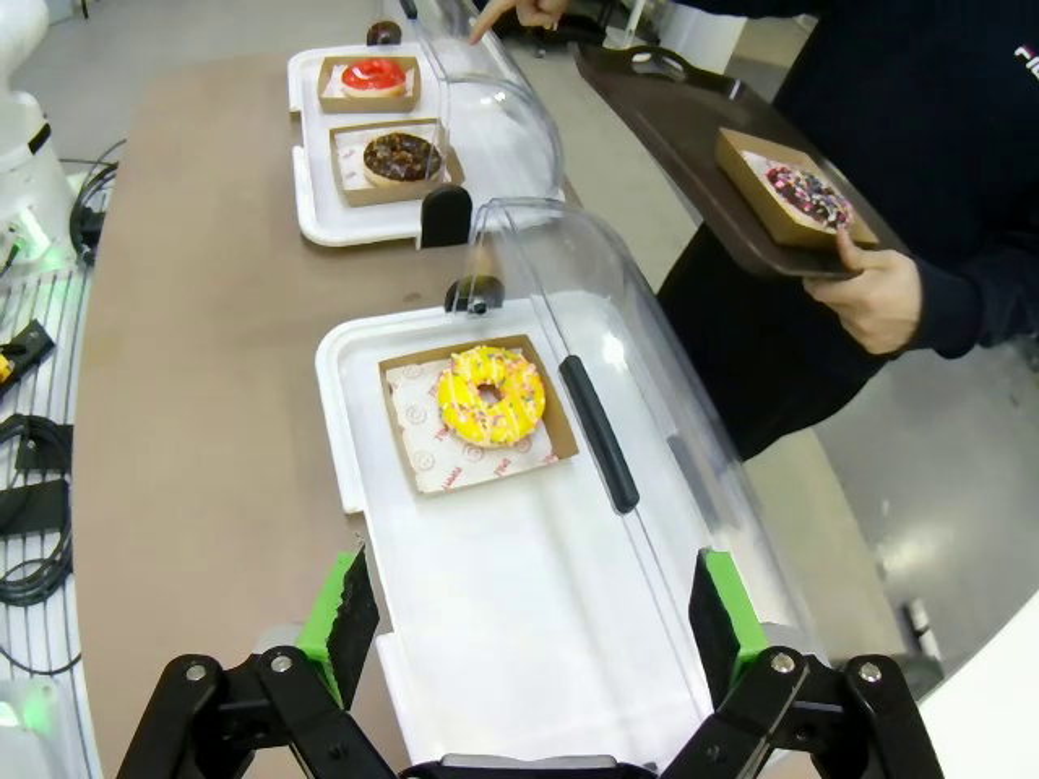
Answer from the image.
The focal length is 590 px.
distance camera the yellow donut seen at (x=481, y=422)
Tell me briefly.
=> The z-distance from the camera to the yellow donut seen at (x=481, y=422) is 0.491 m.
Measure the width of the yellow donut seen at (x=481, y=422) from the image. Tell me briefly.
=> The width across the yellow donut seen at (x=481, y=422) works out to 0.093 m.
